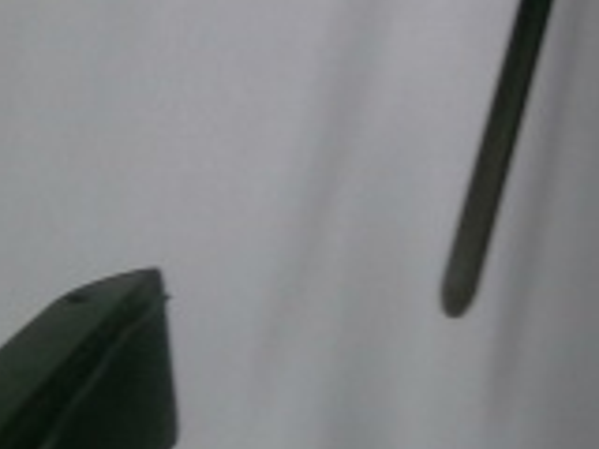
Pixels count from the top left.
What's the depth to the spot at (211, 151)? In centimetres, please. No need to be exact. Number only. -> 19
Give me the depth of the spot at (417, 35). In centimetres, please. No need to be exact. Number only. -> 19
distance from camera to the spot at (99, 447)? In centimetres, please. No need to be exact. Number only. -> 8
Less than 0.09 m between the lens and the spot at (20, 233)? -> No
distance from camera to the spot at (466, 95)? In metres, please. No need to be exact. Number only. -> 0.19
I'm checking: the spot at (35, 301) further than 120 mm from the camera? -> Yes
